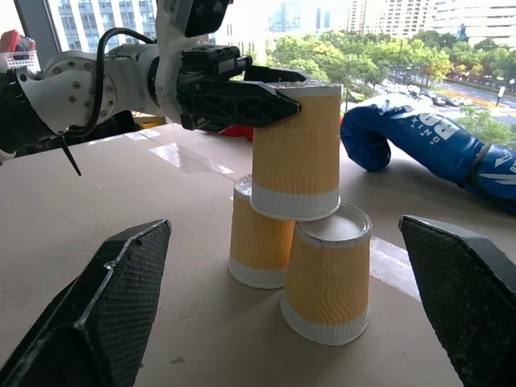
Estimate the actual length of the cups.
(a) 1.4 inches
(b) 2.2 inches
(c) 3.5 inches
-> (c)
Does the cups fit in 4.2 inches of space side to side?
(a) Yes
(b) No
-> (a)
